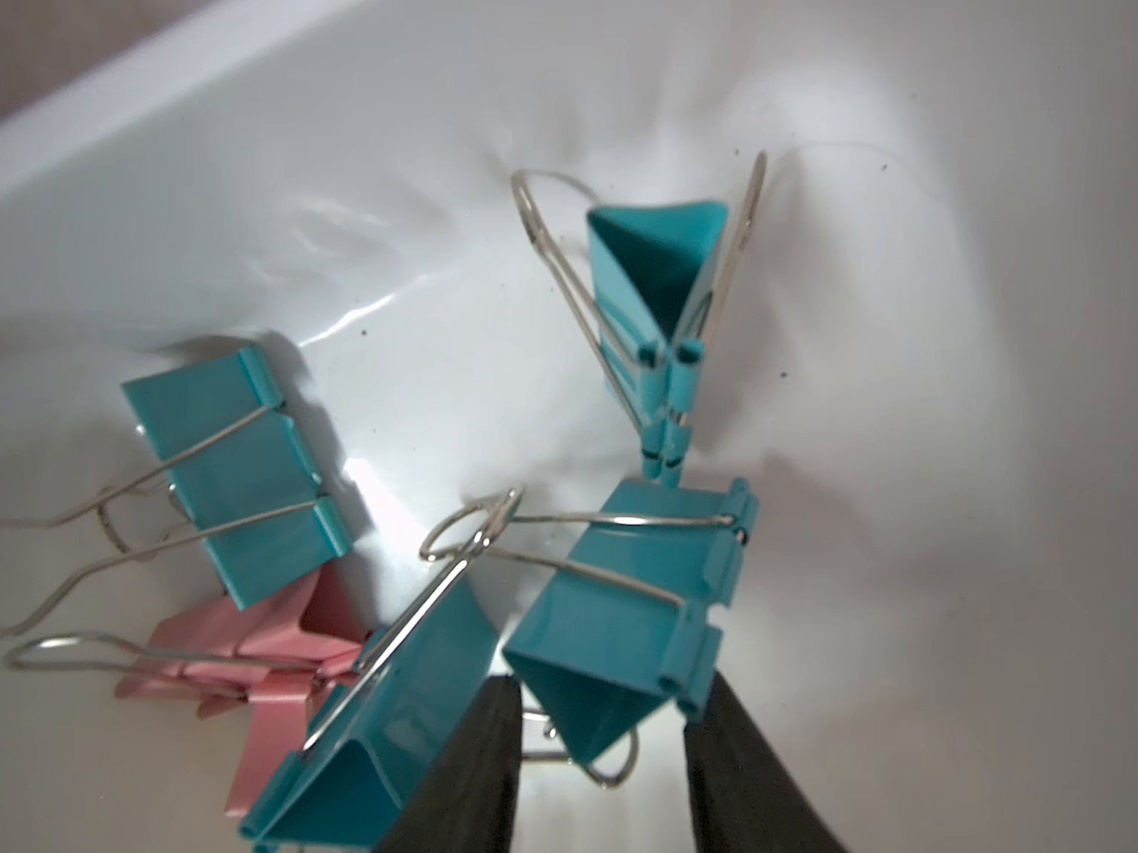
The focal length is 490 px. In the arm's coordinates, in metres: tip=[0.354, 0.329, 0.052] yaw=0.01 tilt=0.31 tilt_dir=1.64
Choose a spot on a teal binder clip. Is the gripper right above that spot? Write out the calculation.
Teal binder clip: pixel (614, 644)
Going straight down, the gripper lands at: (598, 713)
Gap right in the image ≈ 0.003 m
Gap up in the image ≈ 0.021 m
Image right, in the arm's axes = (cos(yaw), sin(yaw)) = (cos(0.01), sin(0.01)) = (1.000, 0.010)
Image up, in the arm's axes = (-sin(yaw), cos(yaw)) = (-0.010, 1.000)
Move = gap right × image right + gap up × image up = 0.003 × (1.000, 0.010) + 0.021 × (-0.010, 1.000) = (0.003, 0.021) m
Goal = tip + move = (0.354, 0.329) + (0.003, 0.021) = (0.357, 0.350) m
Length of the move = √(0.003² + 0.021²) = 0.021 m
Lined up (within 0.02 m)? 0.021 ≥ 0.02, so no
